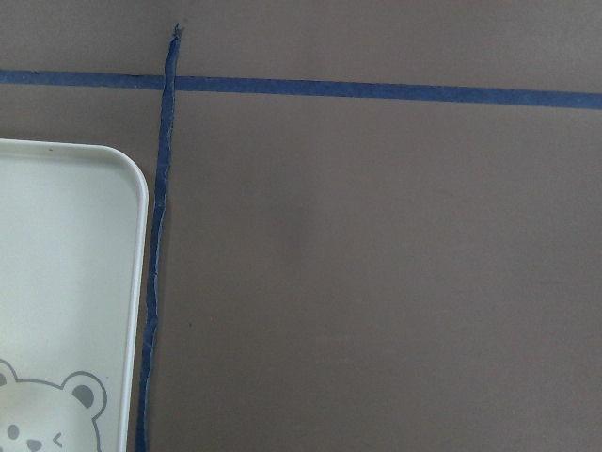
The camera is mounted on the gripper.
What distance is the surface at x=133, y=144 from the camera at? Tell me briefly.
I'd say 30.2 cm.

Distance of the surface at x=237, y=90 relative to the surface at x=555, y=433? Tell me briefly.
~30.0 cm

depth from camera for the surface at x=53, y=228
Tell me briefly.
Close to 30.6 cm.

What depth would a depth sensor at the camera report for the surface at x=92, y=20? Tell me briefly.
Close to 30.6 cm.

